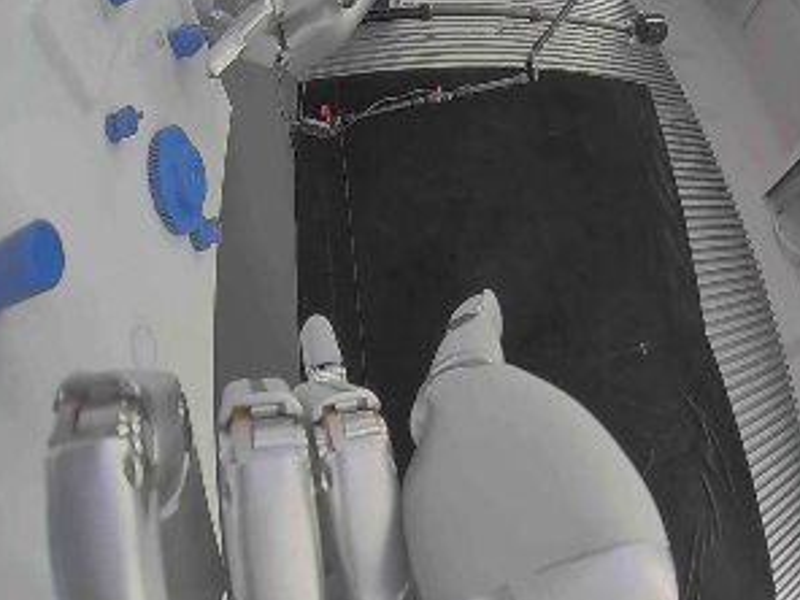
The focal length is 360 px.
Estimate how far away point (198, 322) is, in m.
0.244
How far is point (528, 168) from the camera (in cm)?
106.2
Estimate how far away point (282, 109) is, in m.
0.593
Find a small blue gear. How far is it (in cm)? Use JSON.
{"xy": [177, 171], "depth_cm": 19.8}
